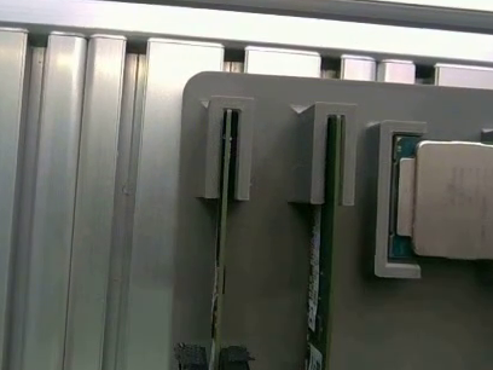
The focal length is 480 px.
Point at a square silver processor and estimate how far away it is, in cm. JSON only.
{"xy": [465, 220], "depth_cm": 17.3}
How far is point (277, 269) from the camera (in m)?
0.183
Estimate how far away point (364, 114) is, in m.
0.186
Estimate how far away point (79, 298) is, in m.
0.187
